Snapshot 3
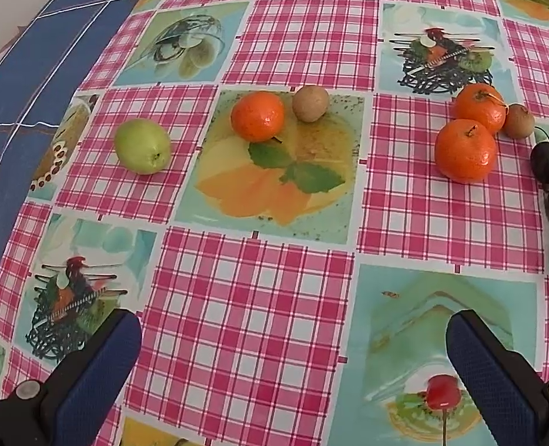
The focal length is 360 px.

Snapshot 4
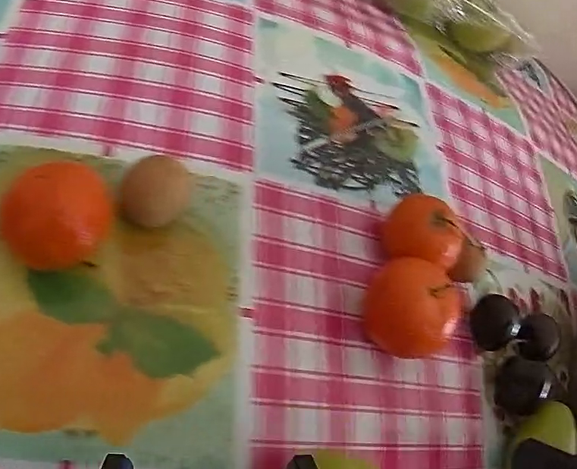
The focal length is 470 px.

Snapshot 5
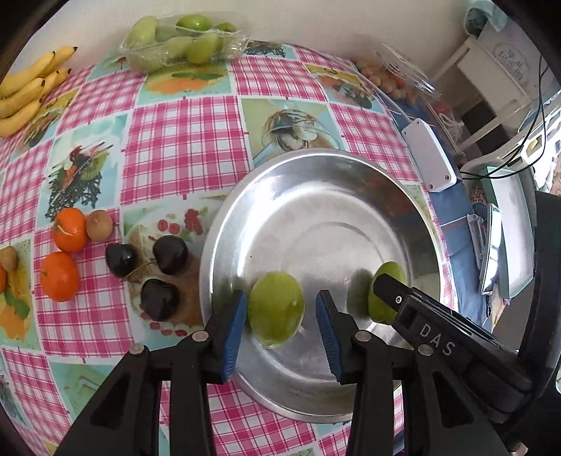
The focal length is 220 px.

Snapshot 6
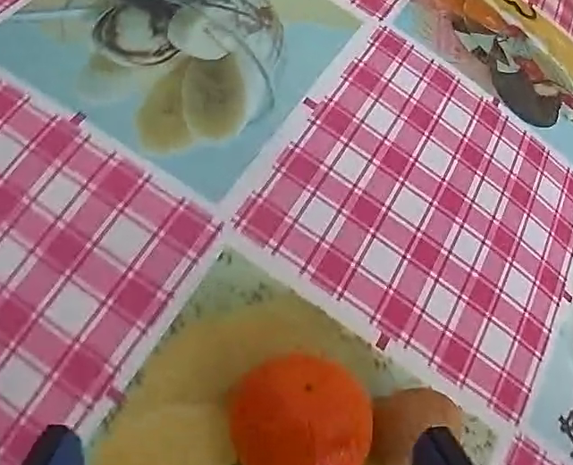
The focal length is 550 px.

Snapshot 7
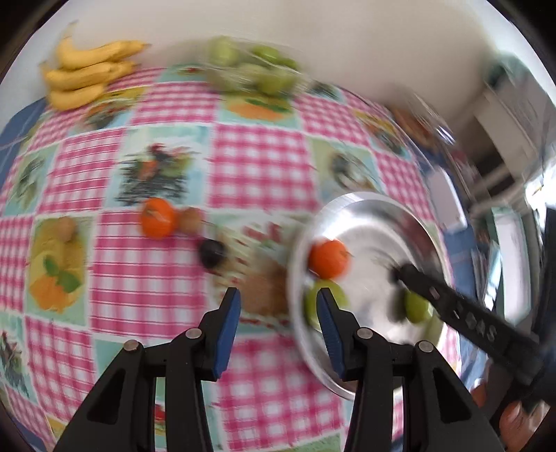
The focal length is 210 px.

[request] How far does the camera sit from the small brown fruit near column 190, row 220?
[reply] approximately 6.9 inches
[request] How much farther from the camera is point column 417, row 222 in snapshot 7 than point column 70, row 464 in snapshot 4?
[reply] 4.9 inches
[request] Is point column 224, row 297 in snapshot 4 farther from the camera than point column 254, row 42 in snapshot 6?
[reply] nope
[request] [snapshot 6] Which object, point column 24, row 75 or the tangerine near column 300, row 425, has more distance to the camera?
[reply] point column 24, row 75
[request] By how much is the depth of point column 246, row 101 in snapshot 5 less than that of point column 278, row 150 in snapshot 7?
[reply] 1.7 inches
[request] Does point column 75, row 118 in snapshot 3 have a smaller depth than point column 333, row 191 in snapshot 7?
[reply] nope
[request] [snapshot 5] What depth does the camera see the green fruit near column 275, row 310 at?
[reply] approximately 5.1 inches
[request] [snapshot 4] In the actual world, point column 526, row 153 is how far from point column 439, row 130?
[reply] approximately 4.4 inches
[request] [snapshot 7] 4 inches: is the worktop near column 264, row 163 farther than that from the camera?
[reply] yep
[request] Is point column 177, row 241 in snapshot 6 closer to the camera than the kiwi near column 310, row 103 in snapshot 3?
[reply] yep
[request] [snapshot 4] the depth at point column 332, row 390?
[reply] approximately 6.7 inches
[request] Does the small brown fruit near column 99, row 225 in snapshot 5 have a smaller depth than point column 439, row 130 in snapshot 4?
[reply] yep
